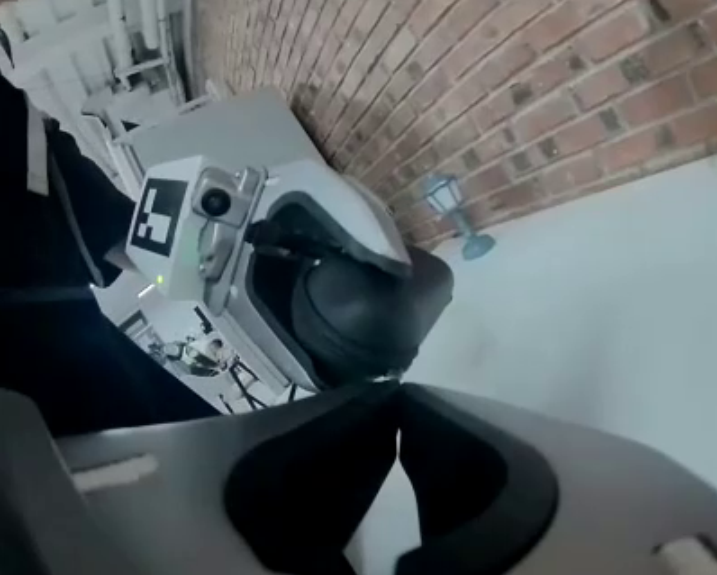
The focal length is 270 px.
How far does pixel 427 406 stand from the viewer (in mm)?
92

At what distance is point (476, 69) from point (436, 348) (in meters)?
0.50

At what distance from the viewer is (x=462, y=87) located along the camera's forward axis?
426 millimetres

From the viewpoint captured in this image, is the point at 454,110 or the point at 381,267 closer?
the point at 381,267

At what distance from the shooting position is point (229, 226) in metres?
0.17

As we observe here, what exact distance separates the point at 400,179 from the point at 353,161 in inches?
8.12

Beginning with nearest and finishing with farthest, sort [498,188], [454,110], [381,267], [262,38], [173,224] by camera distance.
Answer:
1. [381,267]
2. [173,224]
3. [454,110]
4. [498,188]
5. [262,38]

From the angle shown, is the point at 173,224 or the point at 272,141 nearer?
the point at 173,224

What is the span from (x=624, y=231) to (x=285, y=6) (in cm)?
104.5

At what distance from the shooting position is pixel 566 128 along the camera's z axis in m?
0.33

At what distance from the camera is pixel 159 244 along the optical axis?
0.17m

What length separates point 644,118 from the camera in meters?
0.22

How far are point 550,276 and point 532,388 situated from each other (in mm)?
174

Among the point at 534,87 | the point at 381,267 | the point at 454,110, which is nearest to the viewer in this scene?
the point at 381,267

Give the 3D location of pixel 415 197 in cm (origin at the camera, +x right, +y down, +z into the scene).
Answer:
(16.1, -26.1, 74.4)

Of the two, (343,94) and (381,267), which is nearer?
(381,267)

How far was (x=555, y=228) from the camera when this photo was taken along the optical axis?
0.38 m

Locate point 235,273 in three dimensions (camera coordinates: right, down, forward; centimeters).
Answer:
(-8.1, -0.8, 17.6)

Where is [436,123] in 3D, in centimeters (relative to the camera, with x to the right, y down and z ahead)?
(17.0, -37.1, 52.9)

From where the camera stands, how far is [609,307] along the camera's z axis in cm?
19.5

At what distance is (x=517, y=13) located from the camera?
0.842ft

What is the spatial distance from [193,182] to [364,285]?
0.436 feet

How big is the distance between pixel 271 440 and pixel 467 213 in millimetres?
683
